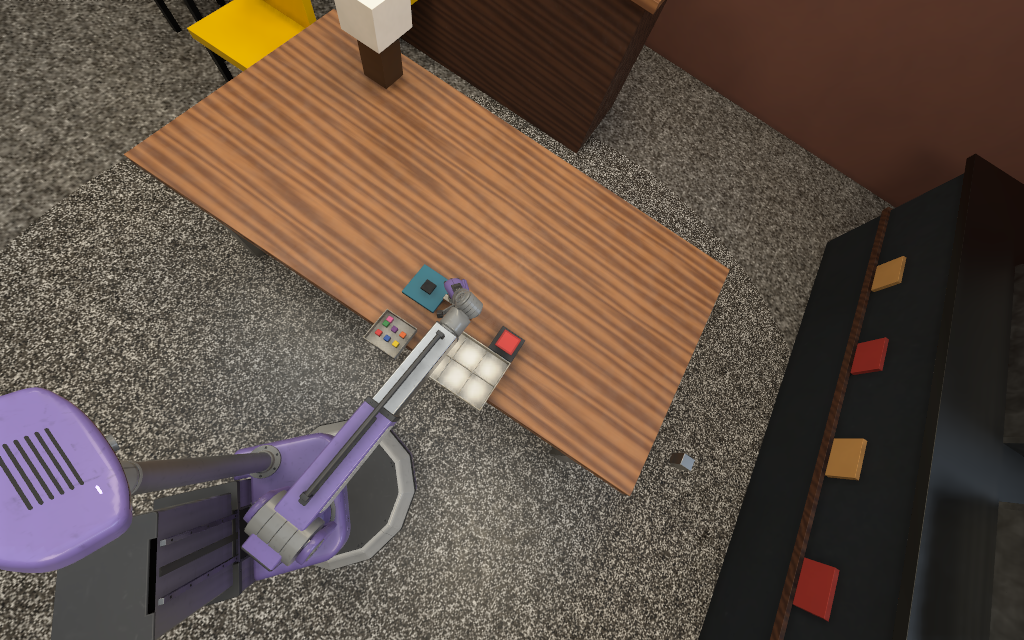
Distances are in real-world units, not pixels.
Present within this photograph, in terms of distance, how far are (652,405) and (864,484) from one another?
3.650ft

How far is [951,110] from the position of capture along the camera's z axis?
2.537 metres

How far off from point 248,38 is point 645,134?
8.538ft

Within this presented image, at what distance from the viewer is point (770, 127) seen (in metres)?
3.194

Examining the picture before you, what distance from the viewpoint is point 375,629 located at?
1.666m

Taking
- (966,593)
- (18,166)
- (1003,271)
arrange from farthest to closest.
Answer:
(18,166), (1003,271), (966,593)

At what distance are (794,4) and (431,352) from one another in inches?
136.90

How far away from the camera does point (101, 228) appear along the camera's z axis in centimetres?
196.4

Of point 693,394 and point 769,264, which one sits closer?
point 693,394

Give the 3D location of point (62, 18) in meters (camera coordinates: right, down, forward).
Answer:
(-2.788, -1.870, 2.289)

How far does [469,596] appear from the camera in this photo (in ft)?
5.803

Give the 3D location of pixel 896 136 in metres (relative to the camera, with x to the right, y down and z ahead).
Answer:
(2.917, -1.392, 2.800)

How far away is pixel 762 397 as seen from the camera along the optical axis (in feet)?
7.819

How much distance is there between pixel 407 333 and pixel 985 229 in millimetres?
2916

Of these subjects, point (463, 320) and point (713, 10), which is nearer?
point (463, 320)

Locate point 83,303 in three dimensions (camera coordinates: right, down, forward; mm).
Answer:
(-2141, -82, 1844)

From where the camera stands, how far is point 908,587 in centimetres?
126.7

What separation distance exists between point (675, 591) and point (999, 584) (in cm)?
118.0

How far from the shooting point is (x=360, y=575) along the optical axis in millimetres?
1716

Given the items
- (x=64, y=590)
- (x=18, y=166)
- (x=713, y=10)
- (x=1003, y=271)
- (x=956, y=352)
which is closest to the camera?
(x=64, y=590)

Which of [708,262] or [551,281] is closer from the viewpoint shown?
[551,281]

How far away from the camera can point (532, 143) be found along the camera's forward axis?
169.7 cm

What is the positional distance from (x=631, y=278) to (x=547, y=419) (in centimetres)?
70.2
